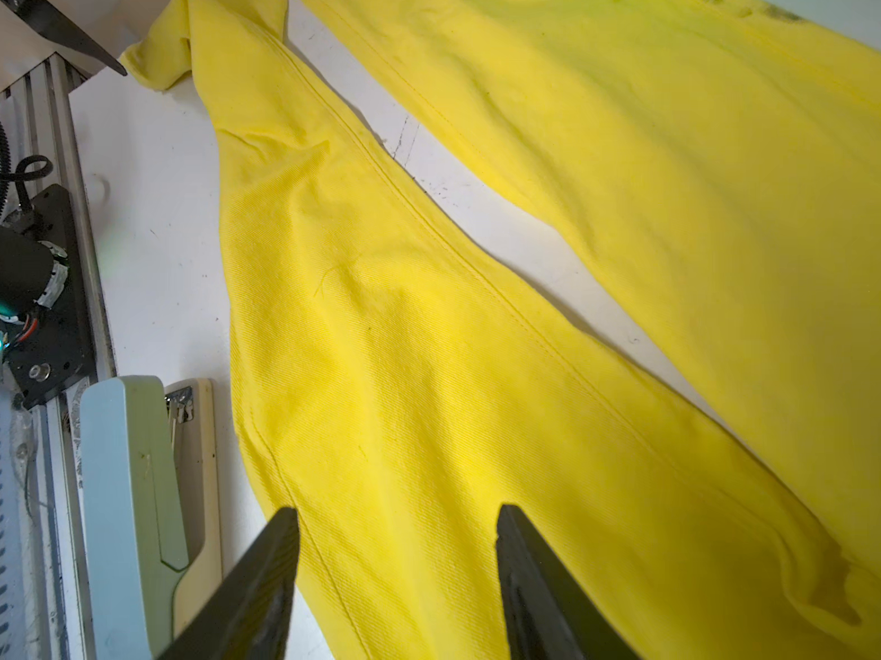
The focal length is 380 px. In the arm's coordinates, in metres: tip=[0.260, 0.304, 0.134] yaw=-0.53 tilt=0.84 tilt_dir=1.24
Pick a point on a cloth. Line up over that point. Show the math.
Cloth: at (425, 400)
Spot straight below the gripper: (437, 492)
Error right in the image ≈ -0.005 m
Error up in the image ≈ 0.044 m
Image right, in the arm's axes = (cos(yaw), sin(yaw)) = (cos(-0.53), sin(-0.53)) = (0.863, -0.506)
Image up, in the arm's axes = (-sin(yaw), cos(yaw)) = (0.506, 0.863)
Move = error right × image right + error up × image up = -0.005 × (0.863, -0.506) + 0.044 × (0.506, 0.863) = (0.018, 0.041) m
Goal = tip + move = (0.260, 0.304) + (0.018, 0.041) = (0.278, 0.345) m
Length of the move = √(0.018² + 0.041²) = 0.045 m
Lined up before the move (within 0.02 m)? 0.045 ≥ 0.02, so no
